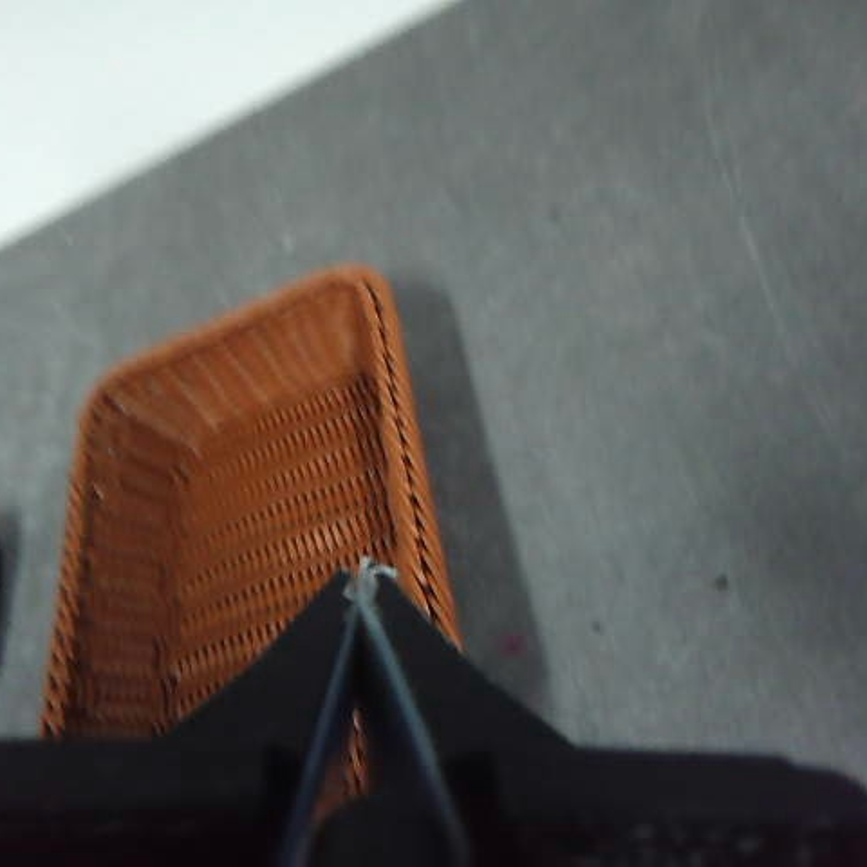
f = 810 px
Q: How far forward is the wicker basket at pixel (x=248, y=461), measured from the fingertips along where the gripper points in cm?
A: approx. 30.6 cm
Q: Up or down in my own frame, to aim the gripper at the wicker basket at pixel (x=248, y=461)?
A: down
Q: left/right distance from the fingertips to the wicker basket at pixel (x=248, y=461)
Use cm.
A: 6.7 cm left
